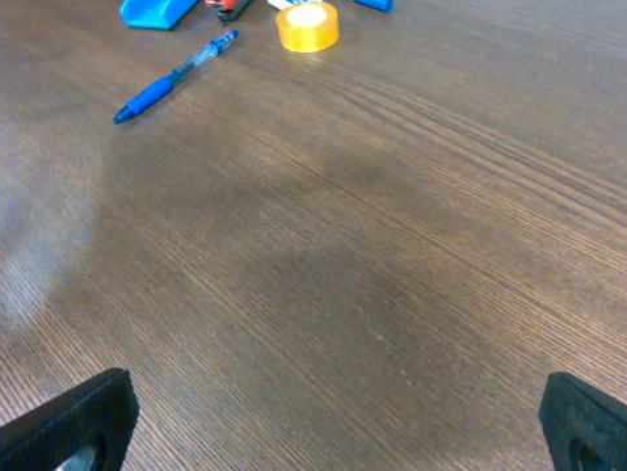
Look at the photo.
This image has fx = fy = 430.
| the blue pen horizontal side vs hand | left |
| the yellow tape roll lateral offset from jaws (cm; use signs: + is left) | 3.1 |
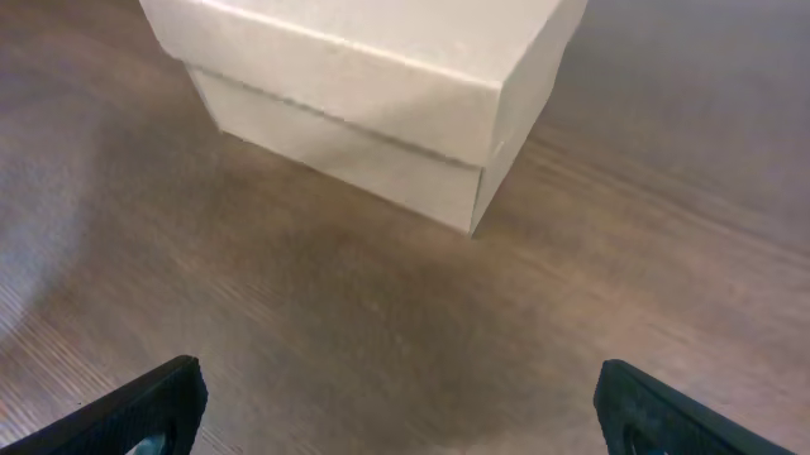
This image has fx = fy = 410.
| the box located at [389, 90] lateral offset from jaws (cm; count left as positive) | 0.6 |
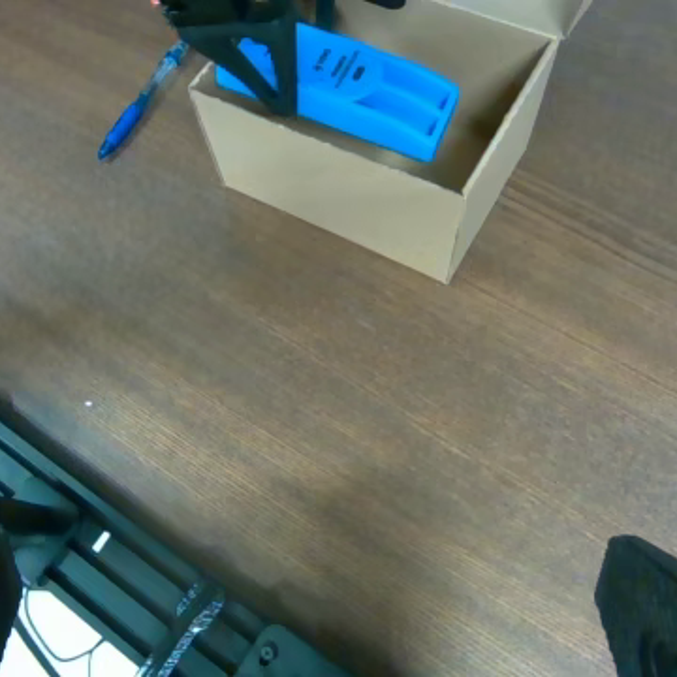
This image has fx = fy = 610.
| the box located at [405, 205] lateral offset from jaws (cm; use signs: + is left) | -5.6 |
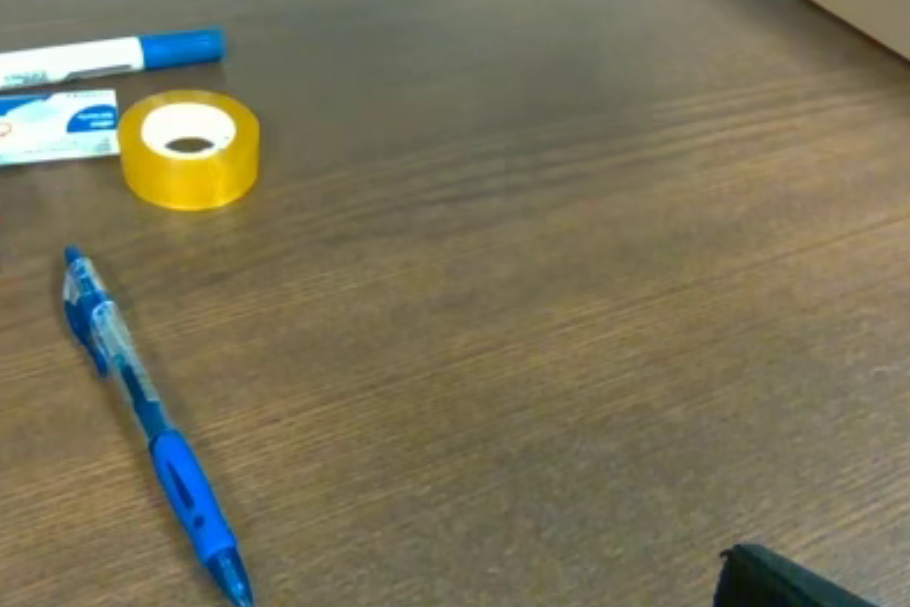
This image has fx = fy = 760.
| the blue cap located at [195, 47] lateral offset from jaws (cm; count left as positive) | 7.6 |
